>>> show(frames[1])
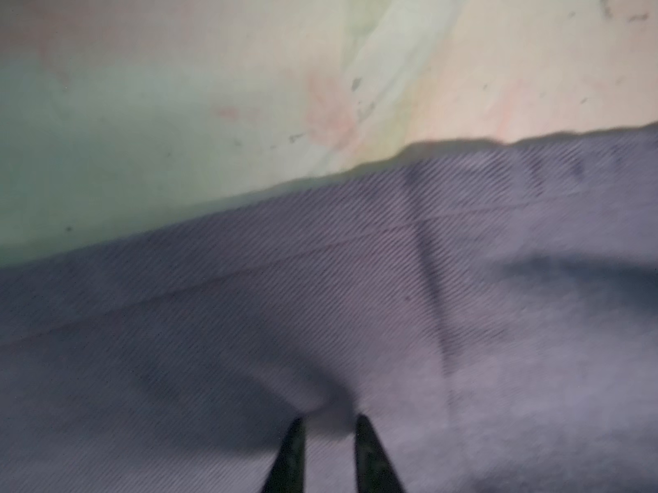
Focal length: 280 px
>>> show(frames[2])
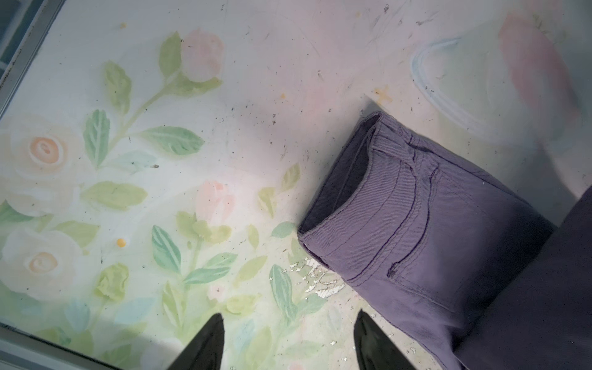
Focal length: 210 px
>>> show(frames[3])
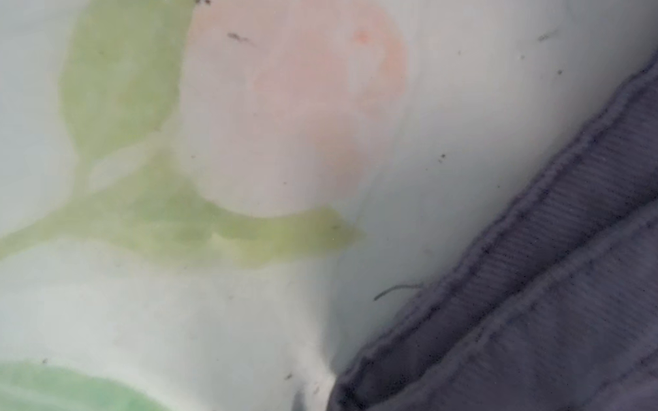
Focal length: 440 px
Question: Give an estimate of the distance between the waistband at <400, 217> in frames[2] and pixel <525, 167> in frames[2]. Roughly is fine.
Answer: 222 mm.

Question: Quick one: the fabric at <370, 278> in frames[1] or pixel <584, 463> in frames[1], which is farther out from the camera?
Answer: Pixel <584, 463> in frames[1].

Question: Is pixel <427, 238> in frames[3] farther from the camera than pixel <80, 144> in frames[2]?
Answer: No.

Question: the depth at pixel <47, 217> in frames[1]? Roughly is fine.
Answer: 73 mm.

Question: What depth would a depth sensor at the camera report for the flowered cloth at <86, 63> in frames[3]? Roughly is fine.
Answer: 86 mm.

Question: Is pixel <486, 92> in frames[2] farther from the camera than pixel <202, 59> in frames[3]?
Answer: Yes.

